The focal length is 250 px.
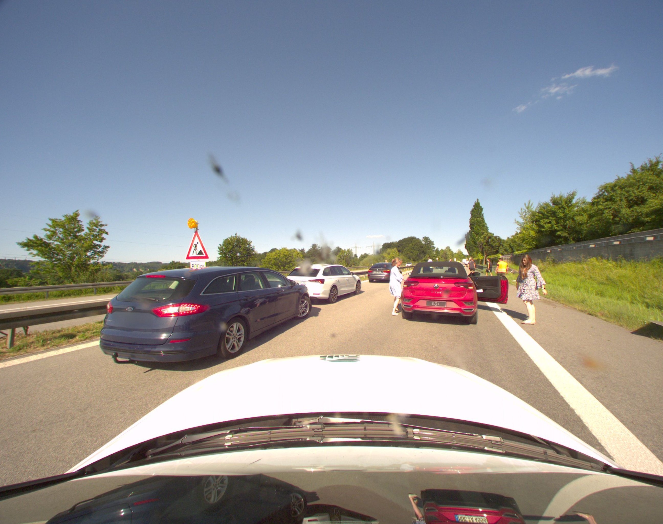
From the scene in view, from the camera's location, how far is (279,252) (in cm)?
4811

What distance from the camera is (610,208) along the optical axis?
14779 millimetres

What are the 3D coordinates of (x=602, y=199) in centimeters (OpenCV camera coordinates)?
(1656, -375, 1542)

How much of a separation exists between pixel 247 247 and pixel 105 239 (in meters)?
19.7

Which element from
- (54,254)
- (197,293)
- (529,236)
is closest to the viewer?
(197,293)

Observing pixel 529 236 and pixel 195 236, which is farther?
pixel 529 236

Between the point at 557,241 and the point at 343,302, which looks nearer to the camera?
the point at 343,302

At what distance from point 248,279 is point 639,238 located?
731 inches

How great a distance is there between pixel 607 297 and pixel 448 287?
26.5 feet

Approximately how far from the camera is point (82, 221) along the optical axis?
20392 mm

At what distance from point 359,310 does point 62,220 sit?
25.7 metres

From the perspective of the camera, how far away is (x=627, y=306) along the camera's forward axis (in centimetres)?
747

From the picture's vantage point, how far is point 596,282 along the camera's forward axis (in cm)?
1271

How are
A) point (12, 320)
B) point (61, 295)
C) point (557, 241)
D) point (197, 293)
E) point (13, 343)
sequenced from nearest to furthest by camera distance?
point (197, 293) < point (12, 320) < point (13, 343) < point (61, 295) < point (557, 241)

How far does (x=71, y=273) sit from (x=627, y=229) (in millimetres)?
39193

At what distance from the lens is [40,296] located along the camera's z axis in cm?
1524

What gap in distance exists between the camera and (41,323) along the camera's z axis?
4.68m

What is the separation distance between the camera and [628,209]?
14643 mm

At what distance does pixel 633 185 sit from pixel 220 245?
41.5m

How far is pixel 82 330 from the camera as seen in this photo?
220 inches

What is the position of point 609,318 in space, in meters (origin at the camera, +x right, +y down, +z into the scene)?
(6.99, 1.46, 6.35)

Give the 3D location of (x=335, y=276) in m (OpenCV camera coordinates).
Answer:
(-0.01, 0.62, 9.72)

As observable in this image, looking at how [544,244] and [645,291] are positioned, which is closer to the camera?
[645,291]
